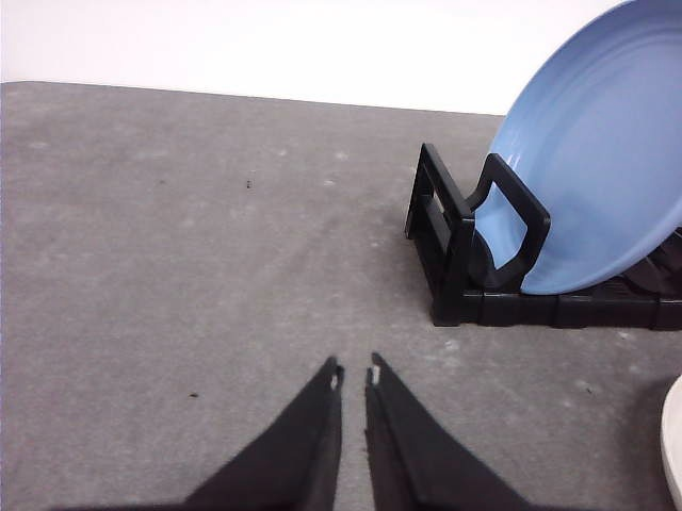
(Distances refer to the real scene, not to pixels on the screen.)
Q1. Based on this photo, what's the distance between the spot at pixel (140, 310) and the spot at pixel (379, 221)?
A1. 210 millimeters

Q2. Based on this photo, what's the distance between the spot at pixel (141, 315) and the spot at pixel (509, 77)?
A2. 614 millimeters

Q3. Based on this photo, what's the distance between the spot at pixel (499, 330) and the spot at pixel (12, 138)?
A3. 511 millimeters

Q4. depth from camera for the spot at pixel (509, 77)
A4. 703 millimeters

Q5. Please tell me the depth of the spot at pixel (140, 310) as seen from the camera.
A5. 302 millimeters

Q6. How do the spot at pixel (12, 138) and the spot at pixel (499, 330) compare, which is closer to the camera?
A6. The spot at pixel (499, 330)

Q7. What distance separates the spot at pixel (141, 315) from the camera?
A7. 298 millimeters

